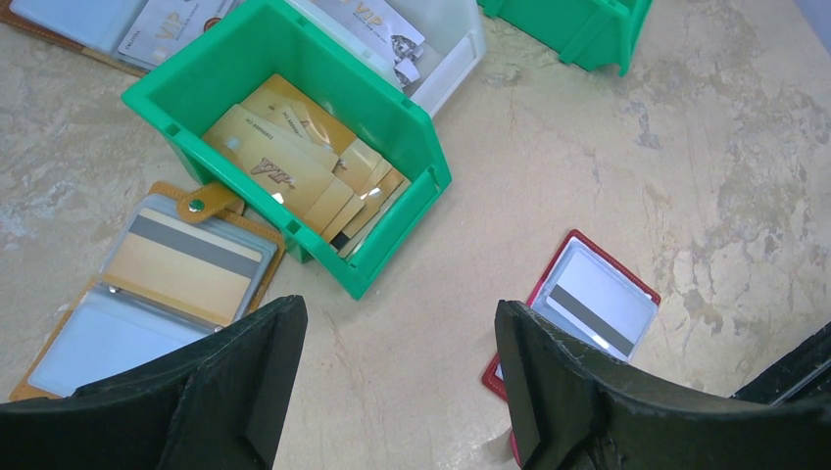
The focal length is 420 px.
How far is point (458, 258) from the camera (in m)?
0.347
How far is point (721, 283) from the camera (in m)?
0.408
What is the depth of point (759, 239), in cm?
43.4
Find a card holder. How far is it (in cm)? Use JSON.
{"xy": [142, 310], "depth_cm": 27.3}
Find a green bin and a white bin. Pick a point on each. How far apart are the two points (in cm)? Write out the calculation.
Green bin: at (264, 43), depth ≈ 30.1 cm
White bin: at (445, 20), depth ≈ 36.4 cm
Offset across the image ≈ 14.3 cm
Depth offset = 36.4 - 30.1 = 6.3 cm
Total distance = sqrt(offset across the image^2 + depth offset^2) = sqrt(14.3^2 + 6.3^2) = 15.6 cm
